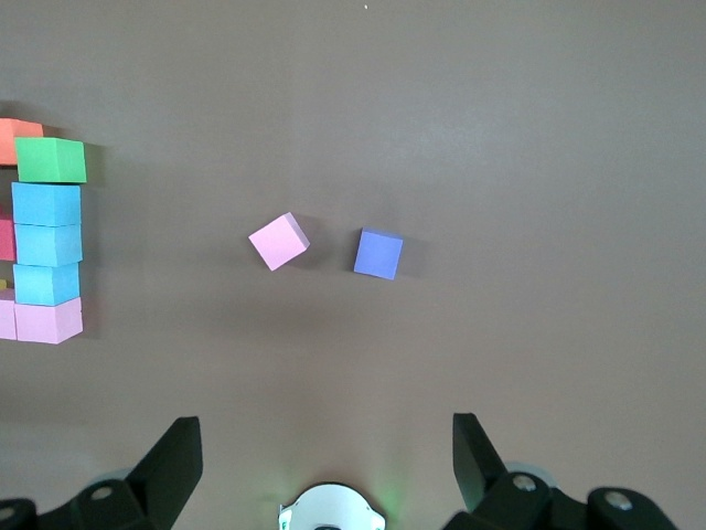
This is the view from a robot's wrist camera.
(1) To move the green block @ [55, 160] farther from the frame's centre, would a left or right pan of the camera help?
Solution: right
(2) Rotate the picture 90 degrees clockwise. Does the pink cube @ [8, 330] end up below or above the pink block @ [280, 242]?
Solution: above
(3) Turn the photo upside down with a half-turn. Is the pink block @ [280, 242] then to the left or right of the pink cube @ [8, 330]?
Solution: left
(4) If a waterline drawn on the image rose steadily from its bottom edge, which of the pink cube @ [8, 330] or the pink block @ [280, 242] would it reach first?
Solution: the pink cube
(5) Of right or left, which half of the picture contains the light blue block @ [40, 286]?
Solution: left
